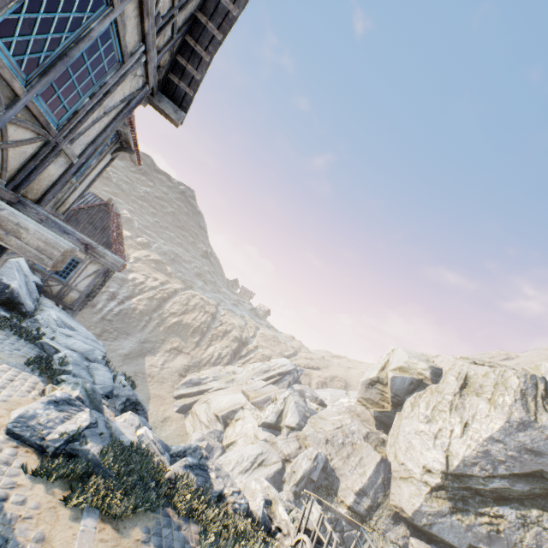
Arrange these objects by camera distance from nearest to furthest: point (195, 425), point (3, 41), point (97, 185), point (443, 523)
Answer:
point (3, 41), point (443, 523), point (195, 425), point (97, 185)

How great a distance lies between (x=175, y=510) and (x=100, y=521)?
177 cm

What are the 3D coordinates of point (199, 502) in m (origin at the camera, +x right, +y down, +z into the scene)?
(-1.85, 5.64, 6.77)

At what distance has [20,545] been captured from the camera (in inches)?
154

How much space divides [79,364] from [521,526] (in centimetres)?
2684

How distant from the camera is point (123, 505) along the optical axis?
5250 mm

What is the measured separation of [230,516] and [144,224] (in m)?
81.4

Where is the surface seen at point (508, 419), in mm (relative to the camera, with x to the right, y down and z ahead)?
(16893, 10470, 19766)

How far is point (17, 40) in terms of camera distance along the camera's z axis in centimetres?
238

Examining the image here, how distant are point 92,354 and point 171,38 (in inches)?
410

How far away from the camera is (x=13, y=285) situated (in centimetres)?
1011

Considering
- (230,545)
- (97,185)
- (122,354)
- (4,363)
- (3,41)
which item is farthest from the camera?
(97,185)

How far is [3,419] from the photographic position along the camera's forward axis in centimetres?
573

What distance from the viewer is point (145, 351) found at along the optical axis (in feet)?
124

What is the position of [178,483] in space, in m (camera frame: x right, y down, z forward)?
(-2.35, 5.15, 6.75)

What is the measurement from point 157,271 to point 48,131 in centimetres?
6056

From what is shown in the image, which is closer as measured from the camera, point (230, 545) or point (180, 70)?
point (180, 70)

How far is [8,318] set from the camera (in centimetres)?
944

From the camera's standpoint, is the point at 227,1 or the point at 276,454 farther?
the point at 276,454

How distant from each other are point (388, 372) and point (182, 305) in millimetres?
37561

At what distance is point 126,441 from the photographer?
22.9 ft

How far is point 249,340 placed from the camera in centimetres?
5875

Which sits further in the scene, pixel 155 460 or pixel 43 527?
pixel 155 460
